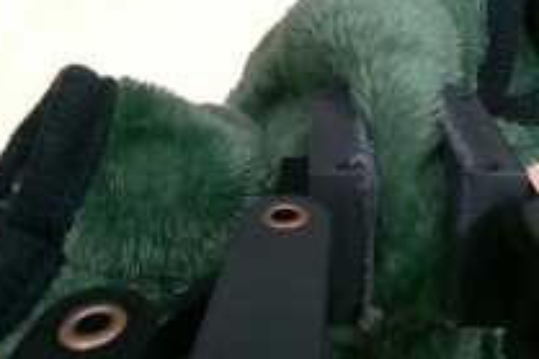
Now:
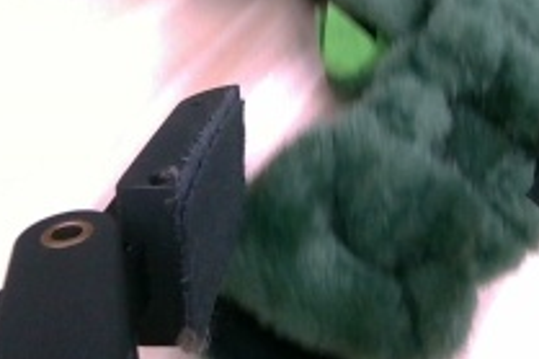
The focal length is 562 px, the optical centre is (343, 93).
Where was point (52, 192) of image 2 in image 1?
out of view
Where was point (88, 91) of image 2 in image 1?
out of view
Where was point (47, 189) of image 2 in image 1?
out of view
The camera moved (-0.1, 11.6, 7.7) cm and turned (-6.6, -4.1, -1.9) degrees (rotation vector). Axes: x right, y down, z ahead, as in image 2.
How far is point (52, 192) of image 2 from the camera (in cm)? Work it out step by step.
Match in image 1: out of view, so can't triangulate
Depth by eye ≈ 13.9 cm
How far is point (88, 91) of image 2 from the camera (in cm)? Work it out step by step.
Match in image 1: out of view, so can't triangulate
Depth by eye ≈ 15.3 cm
